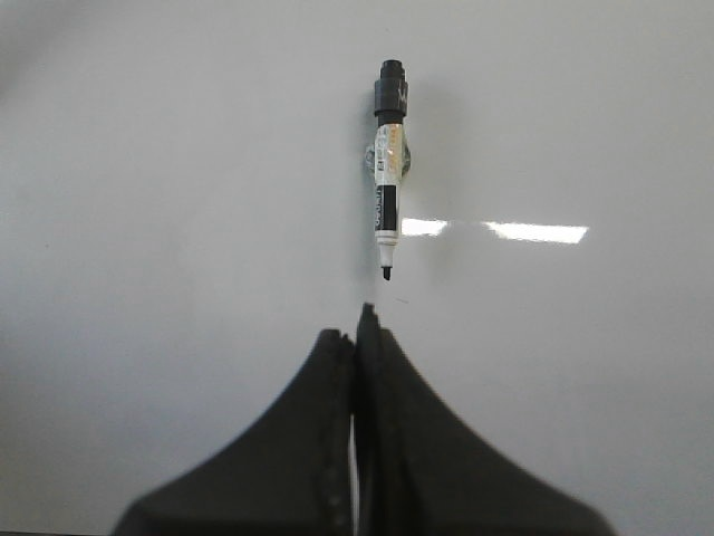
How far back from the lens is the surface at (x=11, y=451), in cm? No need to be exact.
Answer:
36 centimetres
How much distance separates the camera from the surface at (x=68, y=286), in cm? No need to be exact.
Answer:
36 centimetres
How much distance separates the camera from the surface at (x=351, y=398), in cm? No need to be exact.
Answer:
11 centimetres
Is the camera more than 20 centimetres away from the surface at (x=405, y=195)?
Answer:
Yes
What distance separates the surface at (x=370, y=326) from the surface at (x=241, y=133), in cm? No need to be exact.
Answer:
28 centimetres
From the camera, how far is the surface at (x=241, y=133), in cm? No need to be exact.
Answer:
37 centimetres
